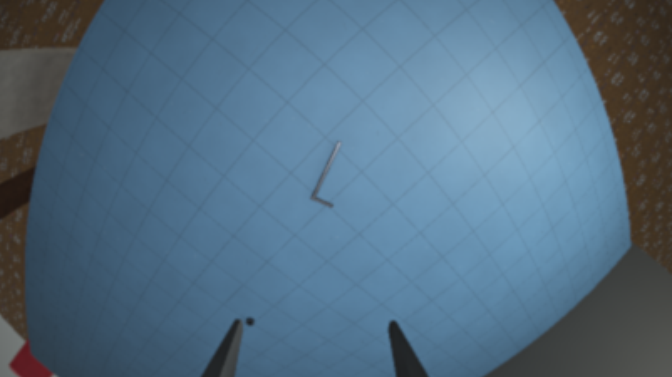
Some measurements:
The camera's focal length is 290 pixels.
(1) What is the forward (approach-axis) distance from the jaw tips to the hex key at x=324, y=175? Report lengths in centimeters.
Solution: 22.4cm
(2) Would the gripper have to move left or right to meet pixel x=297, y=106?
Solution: left
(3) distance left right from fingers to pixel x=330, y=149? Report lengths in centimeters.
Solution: right 1.5cm
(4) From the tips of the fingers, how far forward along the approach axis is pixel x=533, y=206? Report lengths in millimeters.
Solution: 225mm
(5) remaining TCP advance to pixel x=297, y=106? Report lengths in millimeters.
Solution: 230mm
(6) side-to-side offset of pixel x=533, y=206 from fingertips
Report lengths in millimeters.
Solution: right 318mm
